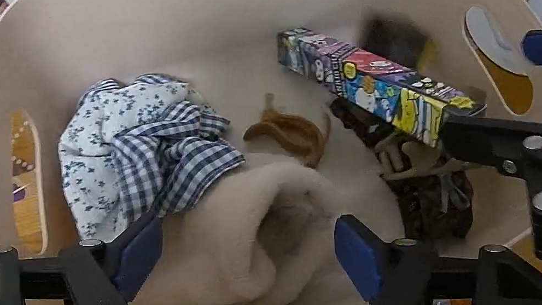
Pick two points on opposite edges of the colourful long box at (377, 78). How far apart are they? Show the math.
Real size ≈ 3.3 cm
Edges: (363, 110), (386, 59)
Size in the image = sqrt((386 - 363)^2 + (110 - 59)^2) = 56 px
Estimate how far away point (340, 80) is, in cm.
24.7
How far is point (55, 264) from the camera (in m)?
0.084
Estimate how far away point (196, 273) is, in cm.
17.8
